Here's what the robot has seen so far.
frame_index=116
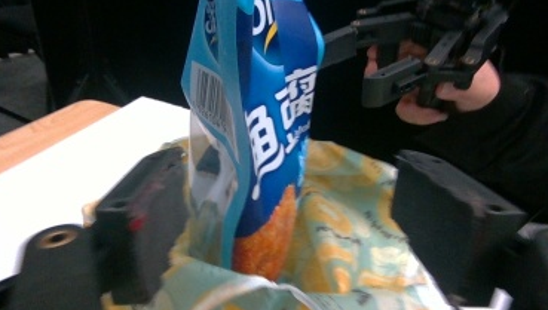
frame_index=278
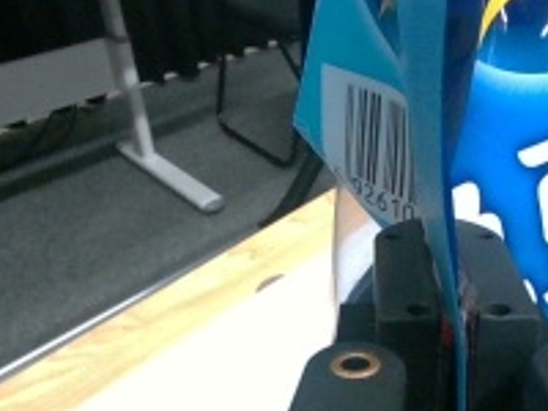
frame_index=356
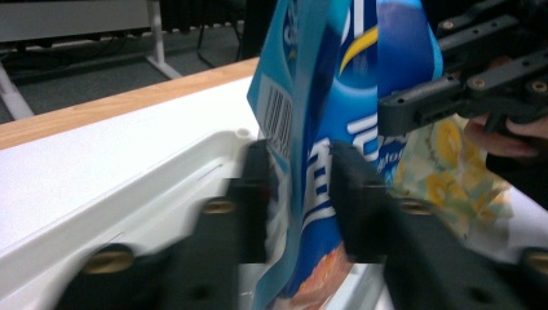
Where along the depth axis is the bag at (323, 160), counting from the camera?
9.9 centimetres
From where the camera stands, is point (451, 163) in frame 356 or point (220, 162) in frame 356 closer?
Point (451, 163) in frame 356
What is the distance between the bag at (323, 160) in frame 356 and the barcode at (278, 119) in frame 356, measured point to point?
3.2 centimetres
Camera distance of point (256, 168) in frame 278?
191.6 centimetres
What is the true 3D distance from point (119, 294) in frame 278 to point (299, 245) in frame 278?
98.9 centimetres
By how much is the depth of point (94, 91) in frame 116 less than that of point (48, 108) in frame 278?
45.8 centimetres
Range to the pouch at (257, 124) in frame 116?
15.4 centimetres
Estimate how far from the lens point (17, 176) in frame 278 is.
196.3 centimetres
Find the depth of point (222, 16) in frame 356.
244.4 centimetres
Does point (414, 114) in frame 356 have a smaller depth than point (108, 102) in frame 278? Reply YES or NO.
YES
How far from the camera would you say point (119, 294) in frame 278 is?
148.8 centimetres
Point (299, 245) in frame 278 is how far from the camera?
59.6 centimetres
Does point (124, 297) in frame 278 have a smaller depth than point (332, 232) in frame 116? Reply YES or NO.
NO
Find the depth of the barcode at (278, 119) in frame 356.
12.1 centimetres
